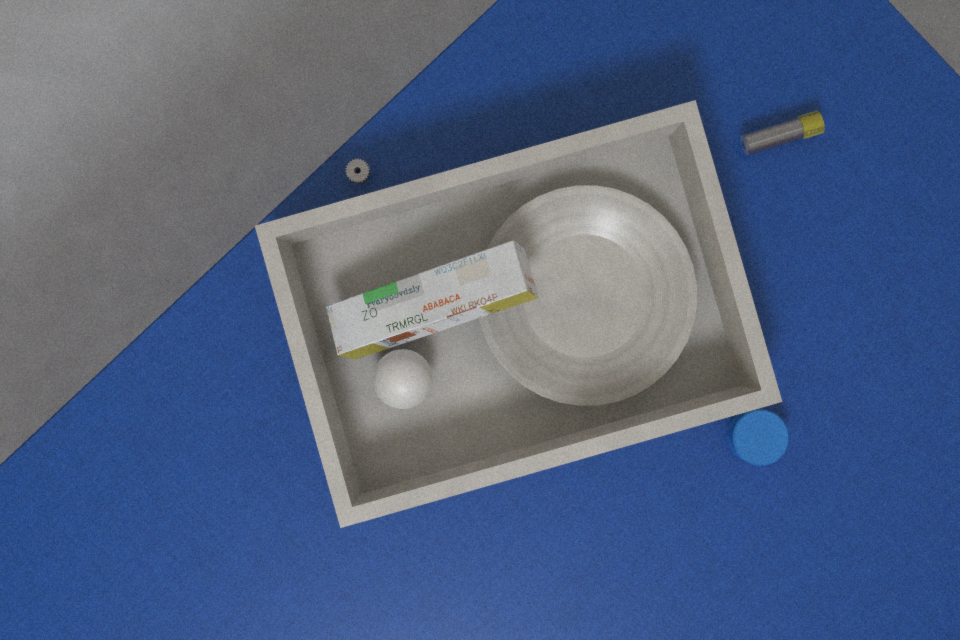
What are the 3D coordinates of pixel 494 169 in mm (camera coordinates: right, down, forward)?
(12, -125, 887)

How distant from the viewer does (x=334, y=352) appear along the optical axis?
95.7 cm

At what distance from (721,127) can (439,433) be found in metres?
0.374

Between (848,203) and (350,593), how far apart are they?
56.8 cm

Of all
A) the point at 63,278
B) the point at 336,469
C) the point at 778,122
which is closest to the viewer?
the point at 336,469

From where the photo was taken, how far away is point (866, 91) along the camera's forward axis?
37.90 inches

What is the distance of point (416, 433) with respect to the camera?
957 mm

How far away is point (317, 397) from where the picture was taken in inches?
34.84

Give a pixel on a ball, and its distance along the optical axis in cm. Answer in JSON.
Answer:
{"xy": [402, 379], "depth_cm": 90.5}

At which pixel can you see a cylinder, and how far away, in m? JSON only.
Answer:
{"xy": [758, 436], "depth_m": 0.937}

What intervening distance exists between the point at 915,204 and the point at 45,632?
0.870 meters

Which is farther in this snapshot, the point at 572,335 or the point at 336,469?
the point at 572,335

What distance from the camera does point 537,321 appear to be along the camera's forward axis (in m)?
0.954

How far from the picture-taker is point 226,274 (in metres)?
0.961

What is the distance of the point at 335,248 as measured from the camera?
37.72 inches

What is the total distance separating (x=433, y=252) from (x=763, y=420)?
0.327m

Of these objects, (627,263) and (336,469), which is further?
(627,263)

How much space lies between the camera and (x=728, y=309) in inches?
36.20

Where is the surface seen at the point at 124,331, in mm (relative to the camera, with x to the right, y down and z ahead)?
(-541, 18, 1628)
